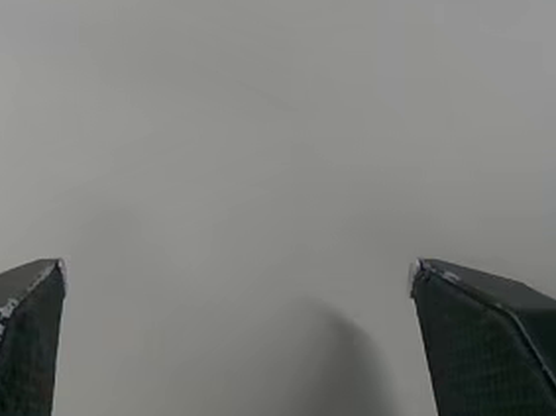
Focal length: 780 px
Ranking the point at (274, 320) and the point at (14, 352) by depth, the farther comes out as the point at (274, 320).
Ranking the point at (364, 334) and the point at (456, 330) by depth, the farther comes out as the point at (364, 334).
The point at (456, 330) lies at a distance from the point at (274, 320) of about 4.2cm.
